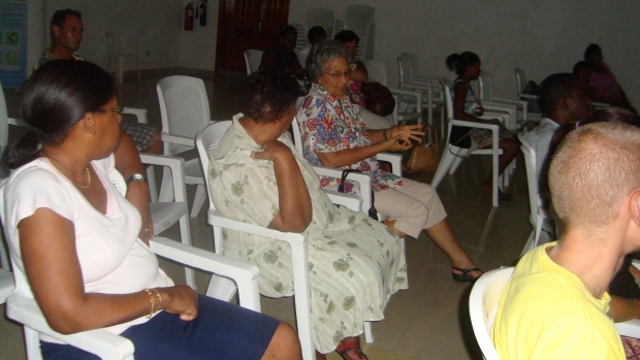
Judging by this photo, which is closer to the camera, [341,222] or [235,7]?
[341,222]

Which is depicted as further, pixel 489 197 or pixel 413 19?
pixel 413 19

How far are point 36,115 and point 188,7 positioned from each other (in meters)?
9.48

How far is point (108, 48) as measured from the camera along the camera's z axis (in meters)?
8.30

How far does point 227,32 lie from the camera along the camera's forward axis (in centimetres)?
998

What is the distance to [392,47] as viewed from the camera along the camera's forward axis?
28.8 ft

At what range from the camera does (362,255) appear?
183cm

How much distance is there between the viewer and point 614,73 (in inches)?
300

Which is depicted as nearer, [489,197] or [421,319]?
[421,319]

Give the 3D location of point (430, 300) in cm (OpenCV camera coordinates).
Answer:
(52, 56, 253)

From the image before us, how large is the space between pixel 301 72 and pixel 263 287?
393 centimetres

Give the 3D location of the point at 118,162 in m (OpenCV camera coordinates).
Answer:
(-0.69, -0.06, 1.86)

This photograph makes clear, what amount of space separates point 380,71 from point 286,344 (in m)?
4.49

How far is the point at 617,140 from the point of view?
3.08 ft

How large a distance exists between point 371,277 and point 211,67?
912 cm

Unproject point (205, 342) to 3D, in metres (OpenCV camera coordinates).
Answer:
(-0.27, 0.38, 1.27)

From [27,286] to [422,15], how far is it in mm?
8060

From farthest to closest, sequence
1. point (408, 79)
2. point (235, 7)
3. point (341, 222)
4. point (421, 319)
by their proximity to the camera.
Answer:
point (235, 7) → point (408, 79) → point (421, 319) → point (341, 222)

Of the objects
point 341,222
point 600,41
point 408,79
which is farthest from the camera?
point 600,41

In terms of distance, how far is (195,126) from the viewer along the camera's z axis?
3.11m

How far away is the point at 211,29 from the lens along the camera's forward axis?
1008 cm

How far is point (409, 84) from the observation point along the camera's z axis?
20.6 ft

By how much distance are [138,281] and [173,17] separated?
9.39 m
